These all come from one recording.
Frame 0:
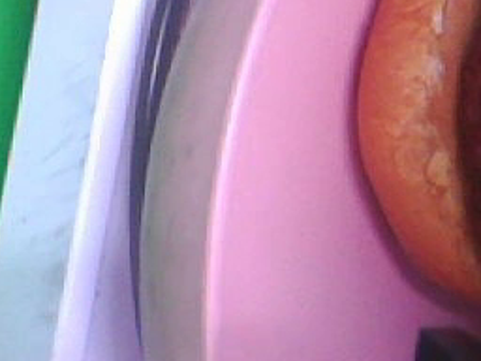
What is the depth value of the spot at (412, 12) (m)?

0.202

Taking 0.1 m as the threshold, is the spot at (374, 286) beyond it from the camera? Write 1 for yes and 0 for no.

1

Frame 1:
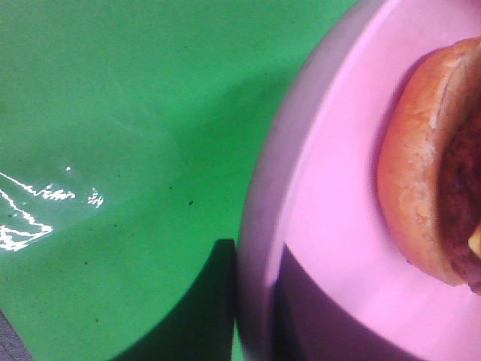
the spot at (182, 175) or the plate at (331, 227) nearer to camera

plate at (331, 227)

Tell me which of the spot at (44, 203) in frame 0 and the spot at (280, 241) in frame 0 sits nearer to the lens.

spot at (44, 203) in frame 0

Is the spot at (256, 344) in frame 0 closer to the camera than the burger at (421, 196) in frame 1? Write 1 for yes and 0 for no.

0

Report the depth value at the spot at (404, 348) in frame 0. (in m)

0.246

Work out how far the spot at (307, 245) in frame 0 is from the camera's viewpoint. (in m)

0.216

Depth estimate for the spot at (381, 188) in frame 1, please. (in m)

0.148

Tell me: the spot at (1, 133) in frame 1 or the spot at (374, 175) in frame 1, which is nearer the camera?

spot at (374, 175) in frame 1

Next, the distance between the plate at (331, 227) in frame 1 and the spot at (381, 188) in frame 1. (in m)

0.027

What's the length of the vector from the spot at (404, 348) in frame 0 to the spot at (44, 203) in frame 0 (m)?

0.111

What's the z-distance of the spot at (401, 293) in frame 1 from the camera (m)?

0.165

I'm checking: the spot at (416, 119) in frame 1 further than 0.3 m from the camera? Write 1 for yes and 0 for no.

0

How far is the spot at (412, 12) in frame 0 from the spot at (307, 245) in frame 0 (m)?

0.055

